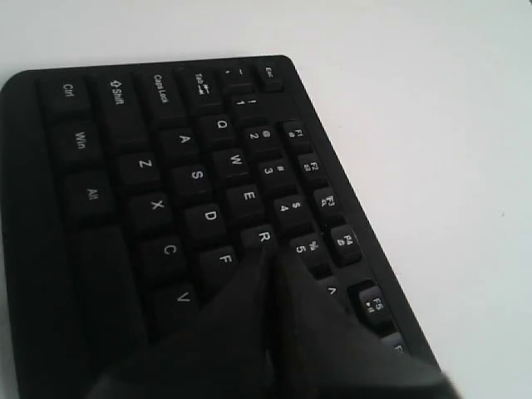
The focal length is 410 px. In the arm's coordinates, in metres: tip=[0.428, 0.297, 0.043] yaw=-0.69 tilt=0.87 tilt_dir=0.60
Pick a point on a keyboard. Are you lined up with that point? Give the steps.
Keyboard: at (146, 172)
Where the gripper would land if lowered vertically: (221, 324)
Gap right in the picture ≈ -0.040 m
Gap up in the picture ≈ 0.054 m
Picture right, in the arm's axes = (cos(yaw), sin(yaw)) = (cos(-0.69), sin(-0.69)) = (0.771, -0.637)
Picture up, in the arm's axes = (-sin(yaw), cos(yaw)) = (0.637, 0.771)
Move = gap right * picture right + gap up * picture up = -0.040 * (0.771, -0.637) + 0.054 * (0.637, 0.771) = (0.004, 0.067) m
New position = tip + move = (0.428, 0.297) + (0.004, 0.067) = (0.432, 0.364) m
Distance to move = sqrt(0.004^2 + 0.067^2) = 0.067 m
Lined up (within 0.02 m)? 0.067 >= 0.02, so no
